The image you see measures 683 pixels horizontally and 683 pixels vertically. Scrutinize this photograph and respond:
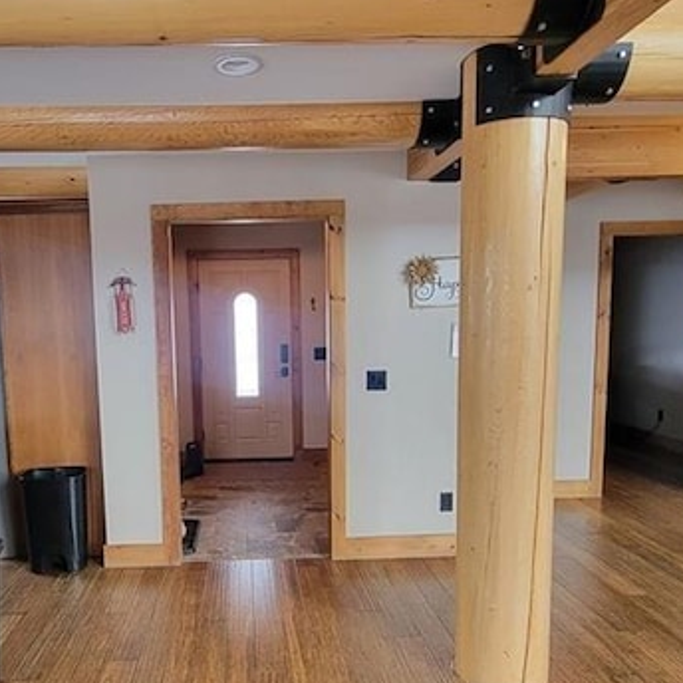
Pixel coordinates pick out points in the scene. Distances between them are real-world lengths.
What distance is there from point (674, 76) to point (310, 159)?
1902mm

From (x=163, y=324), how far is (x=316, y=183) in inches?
48.8

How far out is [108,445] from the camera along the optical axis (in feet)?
12.8

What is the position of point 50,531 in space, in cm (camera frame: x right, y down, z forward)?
(-176, 115, 374)

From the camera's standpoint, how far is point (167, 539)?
3940 millimetres

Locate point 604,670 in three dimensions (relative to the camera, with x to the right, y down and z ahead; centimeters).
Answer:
(110, 140, 283)

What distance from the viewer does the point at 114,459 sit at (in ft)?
12.8

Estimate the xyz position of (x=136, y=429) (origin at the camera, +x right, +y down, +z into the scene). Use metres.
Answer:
(-1.27, 0.55, 3.91)

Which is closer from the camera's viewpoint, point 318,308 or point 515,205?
point 515,205

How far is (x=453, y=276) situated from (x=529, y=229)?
1642mm

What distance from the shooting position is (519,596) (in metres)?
2.59

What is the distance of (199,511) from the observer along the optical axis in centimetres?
513

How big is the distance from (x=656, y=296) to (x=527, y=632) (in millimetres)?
5792

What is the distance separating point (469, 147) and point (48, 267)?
2.68m

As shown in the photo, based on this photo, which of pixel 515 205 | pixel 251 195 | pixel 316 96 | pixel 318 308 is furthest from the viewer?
pixel 318 308

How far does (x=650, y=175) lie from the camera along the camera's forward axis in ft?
14.0

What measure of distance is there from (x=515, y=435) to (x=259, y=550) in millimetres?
2285

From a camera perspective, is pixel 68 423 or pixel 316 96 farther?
pixel 68 423

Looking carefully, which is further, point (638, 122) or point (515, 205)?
point (638, 122)

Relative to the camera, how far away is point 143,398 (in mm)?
3922

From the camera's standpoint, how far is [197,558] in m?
4.05

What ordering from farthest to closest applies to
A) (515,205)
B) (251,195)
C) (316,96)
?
1. (251,195)
2. (316,96)
3. (515,205)

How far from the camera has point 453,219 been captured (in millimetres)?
4196
